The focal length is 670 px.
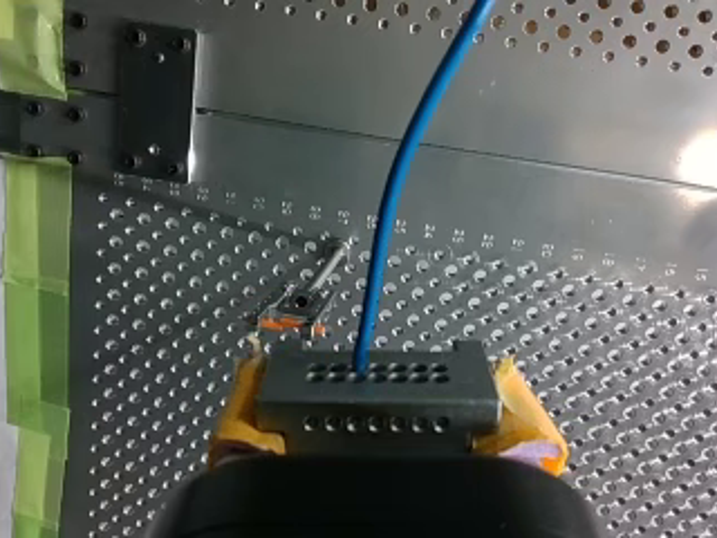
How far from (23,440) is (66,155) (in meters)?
0.233

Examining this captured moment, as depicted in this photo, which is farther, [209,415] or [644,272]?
[209,415]

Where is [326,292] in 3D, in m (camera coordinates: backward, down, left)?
(-0.360, 0.013, 0.017)

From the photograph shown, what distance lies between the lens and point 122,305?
1.640 ft

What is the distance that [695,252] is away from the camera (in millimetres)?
439

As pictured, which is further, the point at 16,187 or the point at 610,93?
the point at 16,187

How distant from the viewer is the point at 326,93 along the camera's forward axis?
17.50 inches

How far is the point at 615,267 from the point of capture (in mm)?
448

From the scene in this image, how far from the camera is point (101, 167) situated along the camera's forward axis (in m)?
0.476

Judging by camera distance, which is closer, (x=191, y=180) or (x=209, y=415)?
(x=191, y=180)

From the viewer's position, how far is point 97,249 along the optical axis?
49.1 cm

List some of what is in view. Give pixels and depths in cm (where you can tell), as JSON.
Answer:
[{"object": "orange-tipped clip", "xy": [296, 314], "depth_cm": 33.2}, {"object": "grey connector", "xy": [377, 386]}, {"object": "blue cable", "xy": [395, 202]}, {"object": "perforated worktop", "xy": [619, 368], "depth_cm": 46.4}]

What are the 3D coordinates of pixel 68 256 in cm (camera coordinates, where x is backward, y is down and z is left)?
(-49.6, -0.9, 21.1)

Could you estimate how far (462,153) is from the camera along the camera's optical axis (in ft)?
1.453

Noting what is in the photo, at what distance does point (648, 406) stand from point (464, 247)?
17.2 cm

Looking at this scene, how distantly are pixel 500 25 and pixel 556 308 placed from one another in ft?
0.614

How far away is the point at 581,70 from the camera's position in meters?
0.421

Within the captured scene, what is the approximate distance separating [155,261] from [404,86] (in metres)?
0.215
